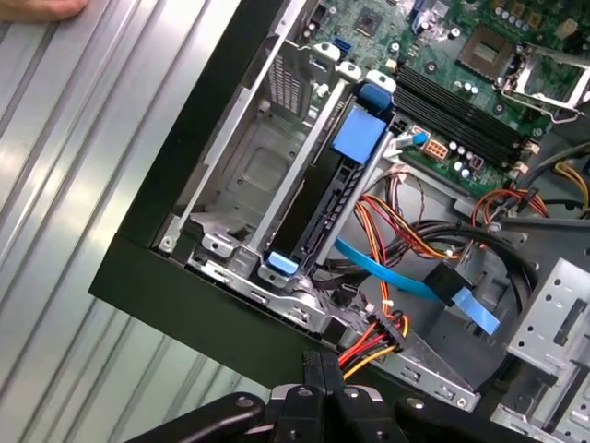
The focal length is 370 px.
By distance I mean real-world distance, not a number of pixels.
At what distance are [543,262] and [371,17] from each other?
25.9 cm

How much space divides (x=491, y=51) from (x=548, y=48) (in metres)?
0.049

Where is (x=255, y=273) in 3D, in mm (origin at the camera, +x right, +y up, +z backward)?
(-22, -27, -208)

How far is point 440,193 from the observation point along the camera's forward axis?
35.9cm

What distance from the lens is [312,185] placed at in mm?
208

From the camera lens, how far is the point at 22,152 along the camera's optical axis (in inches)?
13.88

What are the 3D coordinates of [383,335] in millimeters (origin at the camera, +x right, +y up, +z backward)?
(47, -58, -195)

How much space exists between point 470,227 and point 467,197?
6.5cm

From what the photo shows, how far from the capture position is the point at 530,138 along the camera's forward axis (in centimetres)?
33.8

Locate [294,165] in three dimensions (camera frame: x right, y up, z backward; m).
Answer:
(0.000, 0.034, -0.206)

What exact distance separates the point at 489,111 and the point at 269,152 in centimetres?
21.5

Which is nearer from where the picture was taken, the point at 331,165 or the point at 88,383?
the point at 331,165

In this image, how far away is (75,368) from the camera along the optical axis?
36.9cm

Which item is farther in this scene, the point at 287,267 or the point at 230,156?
the point at 230,156

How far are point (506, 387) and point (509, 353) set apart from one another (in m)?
0.019

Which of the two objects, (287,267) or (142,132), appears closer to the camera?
(287,267)

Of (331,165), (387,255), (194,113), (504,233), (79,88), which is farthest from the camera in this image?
(79,88)

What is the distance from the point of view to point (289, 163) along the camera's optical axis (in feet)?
1.177

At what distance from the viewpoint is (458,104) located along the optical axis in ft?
1.112

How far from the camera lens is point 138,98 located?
355 millimetres

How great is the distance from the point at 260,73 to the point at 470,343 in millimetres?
260

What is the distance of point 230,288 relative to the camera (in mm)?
195

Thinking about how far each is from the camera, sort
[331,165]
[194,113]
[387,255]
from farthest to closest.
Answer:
[387,255] → [331,165] → [194,113]
